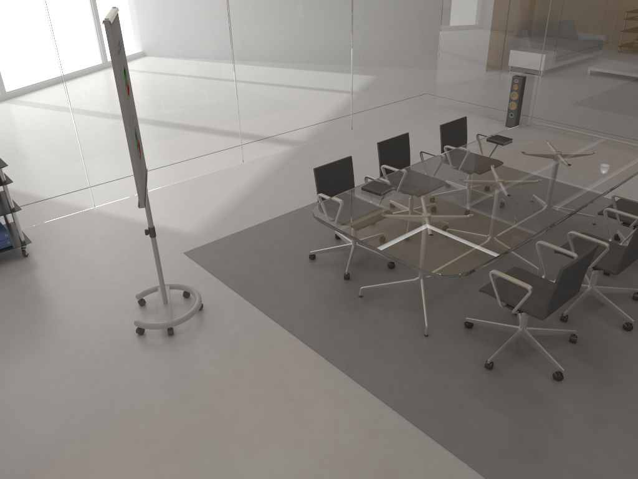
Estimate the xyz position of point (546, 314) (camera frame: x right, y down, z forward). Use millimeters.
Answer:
(1332, 437, 3241)

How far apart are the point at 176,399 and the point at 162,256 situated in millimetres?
1816

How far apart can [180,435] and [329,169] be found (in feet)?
7.83

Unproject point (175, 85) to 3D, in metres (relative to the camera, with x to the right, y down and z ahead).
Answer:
(-1.54, -1.65, 5.93)

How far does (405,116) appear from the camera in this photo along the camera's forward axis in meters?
8.49

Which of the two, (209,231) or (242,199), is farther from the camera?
(242,199)

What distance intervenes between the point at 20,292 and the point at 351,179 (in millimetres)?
2843

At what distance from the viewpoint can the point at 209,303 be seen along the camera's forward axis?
4233 millimetres

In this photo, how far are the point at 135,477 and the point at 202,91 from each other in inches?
173

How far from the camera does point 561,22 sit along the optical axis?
702cm

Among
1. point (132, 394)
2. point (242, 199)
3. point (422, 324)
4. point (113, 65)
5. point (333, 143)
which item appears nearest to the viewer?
point (113, 65)

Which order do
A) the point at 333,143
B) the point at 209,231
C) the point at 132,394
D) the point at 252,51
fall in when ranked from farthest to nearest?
the point at 333,143, the point at 252,51, the point at 209,231, the point at 132,394

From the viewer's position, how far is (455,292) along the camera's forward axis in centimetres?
428

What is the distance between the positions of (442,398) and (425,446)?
38 centimetres

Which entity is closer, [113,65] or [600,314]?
[113,65]

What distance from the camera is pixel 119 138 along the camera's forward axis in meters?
5.73

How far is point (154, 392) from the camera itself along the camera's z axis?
3410 mm

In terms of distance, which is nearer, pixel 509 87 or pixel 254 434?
pixel 254 434

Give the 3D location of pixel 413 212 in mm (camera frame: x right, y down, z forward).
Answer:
(664, -186, 3886)

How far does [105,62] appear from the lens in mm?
5373

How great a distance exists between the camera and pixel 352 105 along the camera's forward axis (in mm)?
7784

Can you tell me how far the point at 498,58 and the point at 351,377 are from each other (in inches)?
238

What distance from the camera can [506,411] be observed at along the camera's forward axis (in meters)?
3.20
